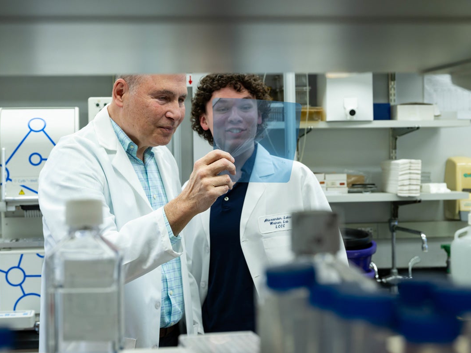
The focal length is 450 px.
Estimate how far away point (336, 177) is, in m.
3.043
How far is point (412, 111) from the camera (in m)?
3.109
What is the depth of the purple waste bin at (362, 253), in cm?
239.3
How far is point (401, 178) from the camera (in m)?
2.973
